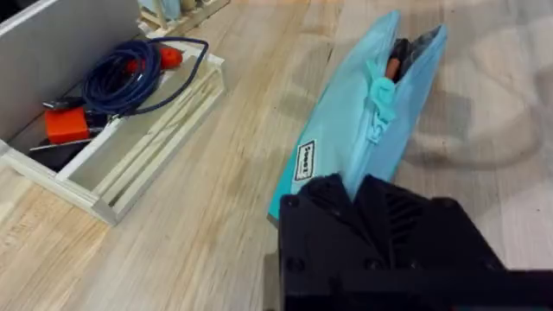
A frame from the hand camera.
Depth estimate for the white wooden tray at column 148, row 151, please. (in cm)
about 29.2cm
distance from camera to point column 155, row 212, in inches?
about 10.7in
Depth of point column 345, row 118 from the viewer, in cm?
about 22.3cm
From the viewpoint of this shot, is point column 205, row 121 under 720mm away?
yes
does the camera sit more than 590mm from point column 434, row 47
no
